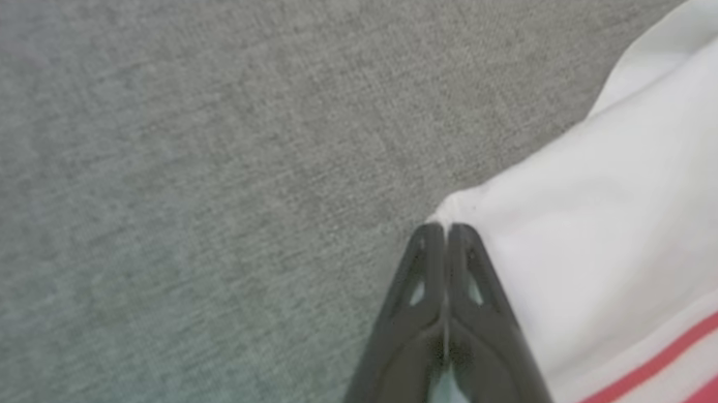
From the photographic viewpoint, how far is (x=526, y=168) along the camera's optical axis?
0.325ft

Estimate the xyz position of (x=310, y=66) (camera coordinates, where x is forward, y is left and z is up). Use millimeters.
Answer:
(104, 9, 27)

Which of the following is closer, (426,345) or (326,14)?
(426,345)

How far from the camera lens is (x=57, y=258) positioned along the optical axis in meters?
0.090

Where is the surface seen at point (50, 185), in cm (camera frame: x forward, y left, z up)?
(9.3, 5.1, 0.3)

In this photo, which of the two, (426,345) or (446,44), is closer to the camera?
(426,345)

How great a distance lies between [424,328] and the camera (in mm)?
75

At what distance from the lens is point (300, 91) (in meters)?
0.102

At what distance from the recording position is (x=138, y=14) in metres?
0.103

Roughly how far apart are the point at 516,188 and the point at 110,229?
2.89 inches

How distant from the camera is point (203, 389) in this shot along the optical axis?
8.8 cm

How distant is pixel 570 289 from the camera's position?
0.299ft

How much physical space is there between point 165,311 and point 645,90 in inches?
4.04

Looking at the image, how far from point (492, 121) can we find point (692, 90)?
4.2cm

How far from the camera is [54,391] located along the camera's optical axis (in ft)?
0.281

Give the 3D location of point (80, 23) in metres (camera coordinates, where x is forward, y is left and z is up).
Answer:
(0.101, 0.051, 0.033)

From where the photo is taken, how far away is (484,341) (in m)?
0.070

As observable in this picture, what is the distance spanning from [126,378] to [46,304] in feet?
0.057

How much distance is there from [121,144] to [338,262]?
1.71 inches

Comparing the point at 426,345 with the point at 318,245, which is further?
the point at 318,245
